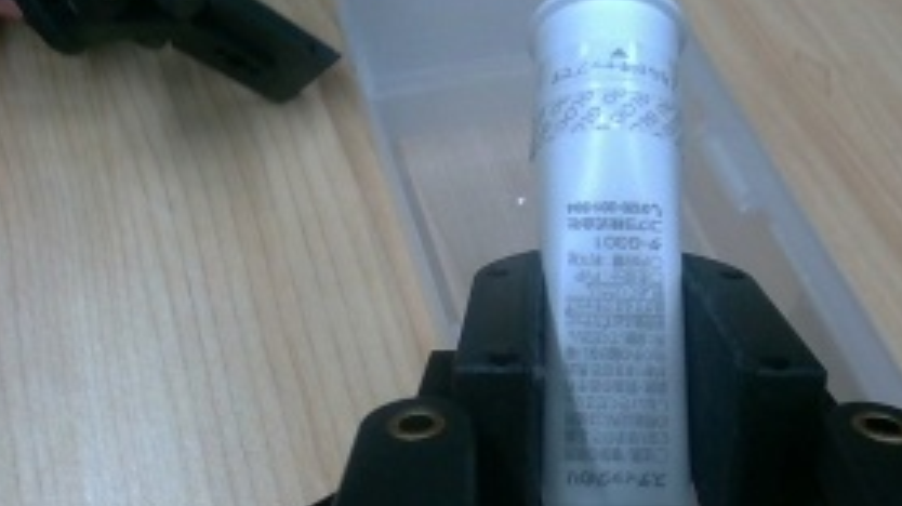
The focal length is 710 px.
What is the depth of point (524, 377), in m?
0.07
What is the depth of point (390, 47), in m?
0.20
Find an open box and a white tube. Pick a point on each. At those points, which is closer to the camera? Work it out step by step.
Open box: at (452, 105), depth ≈ 20.9 cm
White tube: at (608, 238), depth ≈ 9.7 cm
Compare the depths: 9.7 < 20.9
Closer to the camera: white tube
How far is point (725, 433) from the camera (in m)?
0.08
